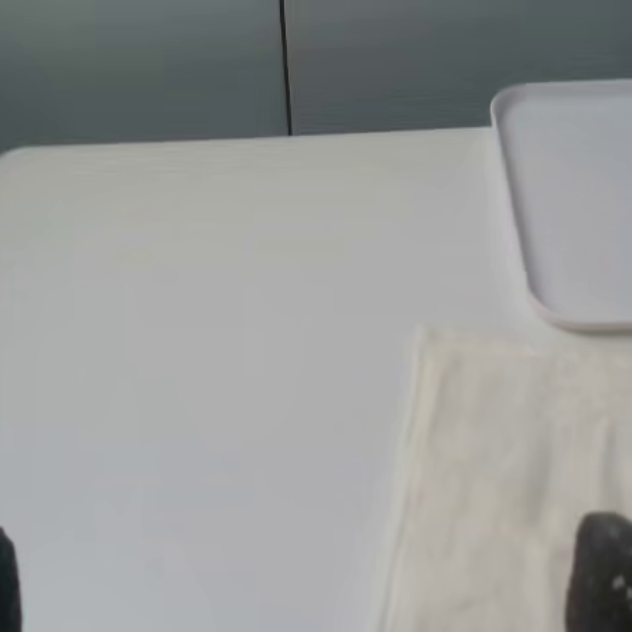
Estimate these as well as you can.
The towel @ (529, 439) sits on which side of the fingers, left or right?
Answer: Right!
How far does the TCP still need to travel forward to reach the level of the towel? Use cm.
Answer: Something like 32.2 cm.
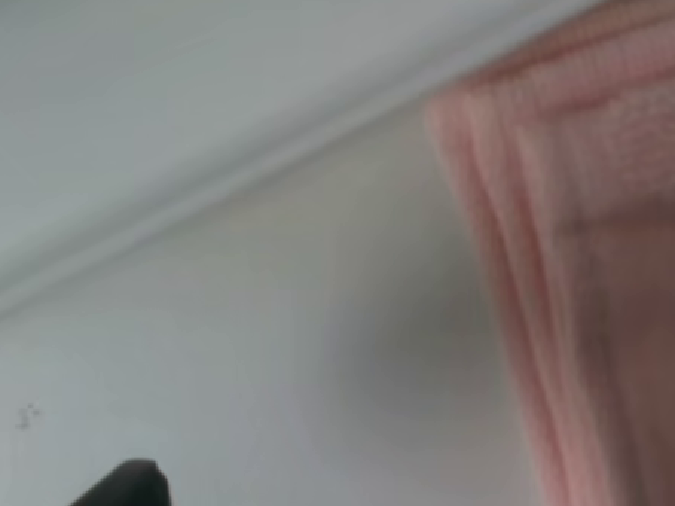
The pink towel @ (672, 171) sits on which side of the fingers, left or right?
Answer: Right!
How far does the TCP still need to travel forward to reach the level of the pink towel? Use cm.
Answer: Something like 2.8 cm.
